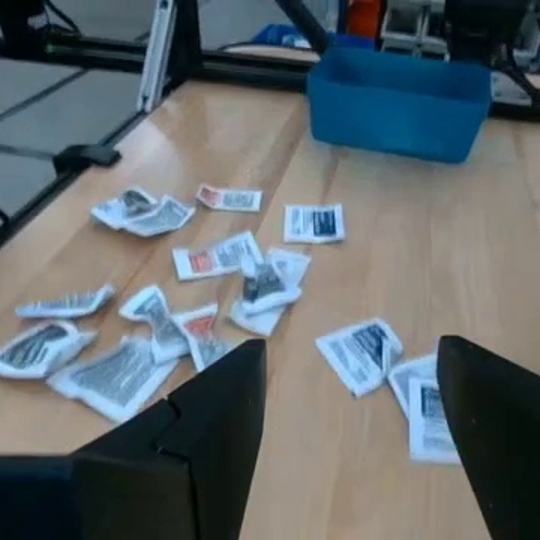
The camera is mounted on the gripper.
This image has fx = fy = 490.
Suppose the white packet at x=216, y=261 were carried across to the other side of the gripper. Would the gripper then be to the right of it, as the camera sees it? no
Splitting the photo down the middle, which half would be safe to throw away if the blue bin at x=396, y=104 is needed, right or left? left
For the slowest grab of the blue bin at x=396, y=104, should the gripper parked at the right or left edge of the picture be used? left
